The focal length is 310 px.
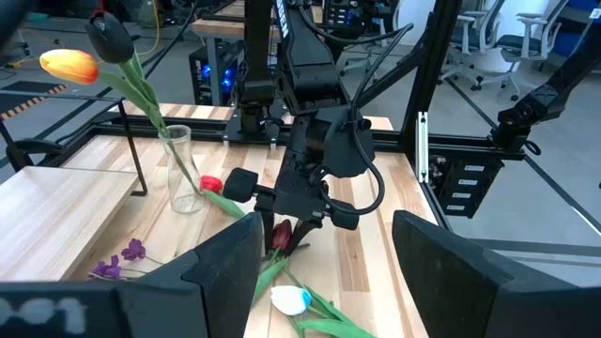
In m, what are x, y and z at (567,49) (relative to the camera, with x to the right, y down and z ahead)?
(3.040, -1.405, 3.449)

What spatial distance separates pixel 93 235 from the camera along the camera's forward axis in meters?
0.405

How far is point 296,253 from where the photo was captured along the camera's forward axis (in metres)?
0.458

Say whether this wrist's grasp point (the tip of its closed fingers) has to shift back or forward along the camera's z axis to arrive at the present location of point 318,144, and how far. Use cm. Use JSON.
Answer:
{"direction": "forward", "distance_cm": 22.8}

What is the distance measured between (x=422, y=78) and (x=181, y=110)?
0.602 meters

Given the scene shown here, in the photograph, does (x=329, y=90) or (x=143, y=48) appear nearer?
(x=329, y=90)

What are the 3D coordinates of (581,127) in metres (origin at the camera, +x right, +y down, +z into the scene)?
(2.648, -0.423, 2.851)

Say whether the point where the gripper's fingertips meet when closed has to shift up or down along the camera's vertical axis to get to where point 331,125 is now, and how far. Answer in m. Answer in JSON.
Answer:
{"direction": "up", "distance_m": 0.069}

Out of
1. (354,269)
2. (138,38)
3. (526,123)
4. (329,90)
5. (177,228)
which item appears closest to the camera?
(329,90)

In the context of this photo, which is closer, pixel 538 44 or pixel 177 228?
pixel 177 228

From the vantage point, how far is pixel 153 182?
57.2 centimetres

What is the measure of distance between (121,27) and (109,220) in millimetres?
277

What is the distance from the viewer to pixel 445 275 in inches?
2.90

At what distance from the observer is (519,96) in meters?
3.152

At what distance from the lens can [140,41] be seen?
3853 millimetres

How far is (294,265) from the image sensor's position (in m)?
0.440

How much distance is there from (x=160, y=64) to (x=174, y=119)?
10.589 ft

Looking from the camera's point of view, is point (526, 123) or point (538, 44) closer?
point (526, 123)

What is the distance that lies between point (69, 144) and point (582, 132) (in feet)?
12.273

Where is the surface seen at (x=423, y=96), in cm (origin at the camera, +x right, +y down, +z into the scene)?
(24.9, -15.6, 62.5)

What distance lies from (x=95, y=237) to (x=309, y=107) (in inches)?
13.23

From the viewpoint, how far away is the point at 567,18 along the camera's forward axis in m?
3.262

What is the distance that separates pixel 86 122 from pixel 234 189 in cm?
51.0

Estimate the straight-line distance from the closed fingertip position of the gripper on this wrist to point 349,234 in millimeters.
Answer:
400

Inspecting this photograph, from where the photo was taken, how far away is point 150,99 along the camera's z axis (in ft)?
1.222

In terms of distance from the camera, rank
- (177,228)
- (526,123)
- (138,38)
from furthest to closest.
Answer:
(138,38)
(526,123)
(177,228)

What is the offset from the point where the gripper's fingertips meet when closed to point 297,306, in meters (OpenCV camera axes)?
(-0.016, 0.142, 0.254)
